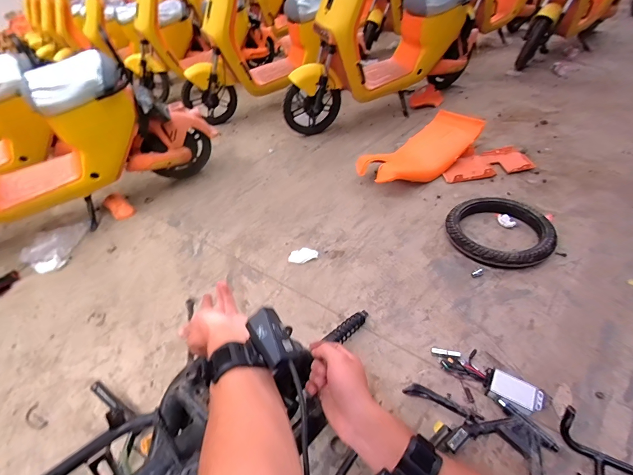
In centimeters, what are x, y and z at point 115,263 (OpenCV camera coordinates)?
(-87.1, 11.1, 137.8)

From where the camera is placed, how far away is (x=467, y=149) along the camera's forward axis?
1648 mm

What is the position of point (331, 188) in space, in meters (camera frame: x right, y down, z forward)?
(0.078, -0.256, 1.676)

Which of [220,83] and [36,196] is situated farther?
[220,83]

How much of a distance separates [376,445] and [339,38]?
1.79 metres

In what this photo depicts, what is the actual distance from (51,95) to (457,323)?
5.564ft

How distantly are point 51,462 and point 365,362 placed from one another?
2.900ft

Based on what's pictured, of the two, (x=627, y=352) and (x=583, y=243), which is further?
(x=583, y=243)

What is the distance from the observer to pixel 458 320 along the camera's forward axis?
3.273 ft

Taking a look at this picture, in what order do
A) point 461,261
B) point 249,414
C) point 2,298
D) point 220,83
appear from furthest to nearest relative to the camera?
point 220,83 > point 2,298 > point 461,261 > point 249,414

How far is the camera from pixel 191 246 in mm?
1407

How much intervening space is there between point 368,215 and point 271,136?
101.2cm

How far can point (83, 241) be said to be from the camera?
1.50 m

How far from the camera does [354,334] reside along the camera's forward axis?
3.246 ft

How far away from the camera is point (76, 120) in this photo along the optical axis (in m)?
1.33

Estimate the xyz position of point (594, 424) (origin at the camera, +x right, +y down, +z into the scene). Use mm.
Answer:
(663, 445, 759)

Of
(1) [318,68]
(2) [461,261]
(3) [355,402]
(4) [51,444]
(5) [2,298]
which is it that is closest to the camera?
(3) [355,402]

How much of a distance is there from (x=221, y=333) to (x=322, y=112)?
1.87 metres

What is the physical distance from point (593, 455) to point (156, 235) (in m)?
1.65

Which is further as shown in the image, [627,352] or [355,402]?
[627,352]

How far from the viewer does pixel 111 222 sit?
1603 mm

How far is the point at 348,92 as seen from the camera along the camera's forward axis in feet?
6.50

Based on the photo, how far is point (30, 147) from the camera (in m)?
1.78
